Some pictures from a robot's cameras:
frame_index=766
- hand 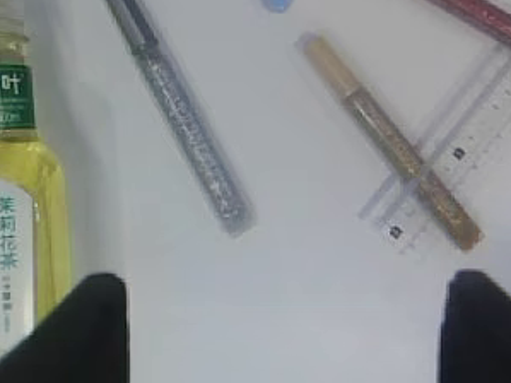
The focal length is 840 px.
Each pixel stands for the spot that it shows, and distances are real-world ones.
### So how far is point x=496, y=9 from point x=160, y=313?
22.2cm.

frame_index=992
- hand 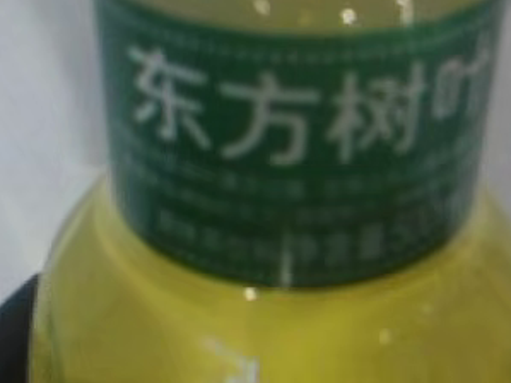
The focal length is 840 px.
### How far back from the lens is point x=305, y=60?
6.6cm.

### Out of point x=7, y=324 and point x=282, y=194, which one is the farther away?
Point x=7, y=324.

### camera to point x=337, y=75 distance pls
6.7cm.

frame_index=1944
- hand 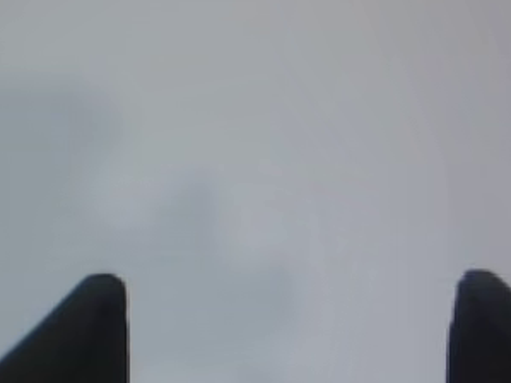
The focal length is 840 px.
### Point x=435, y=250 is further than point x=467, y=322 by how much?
23.2cm.

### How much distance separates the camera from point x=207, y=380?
34.4cm.

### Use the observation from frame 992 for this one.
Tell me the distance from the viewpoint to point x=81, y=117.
12.8cm.

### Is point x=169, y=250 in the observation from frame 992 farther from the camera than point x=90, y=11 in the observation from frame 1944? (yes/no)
No.

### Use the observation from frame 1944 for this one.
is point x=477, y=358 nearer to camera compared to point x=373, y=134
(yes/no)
Yes.

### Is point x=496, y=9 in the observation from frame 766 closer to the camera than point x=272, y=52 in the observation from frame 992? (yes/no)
No.

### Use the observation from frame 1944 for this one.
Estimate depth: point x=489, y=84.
34.8cm.

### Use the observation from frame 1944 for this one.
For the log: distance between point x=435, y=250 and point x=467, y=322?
23.6cm.

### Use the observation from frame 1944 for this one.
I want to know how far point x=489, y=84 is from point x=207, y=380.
16.7cm.

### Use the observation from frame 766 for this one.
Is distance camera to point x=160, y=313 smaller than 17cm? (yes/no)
No.

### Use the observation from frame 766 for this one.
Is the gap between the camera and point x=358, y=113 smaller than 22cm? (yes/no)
No.

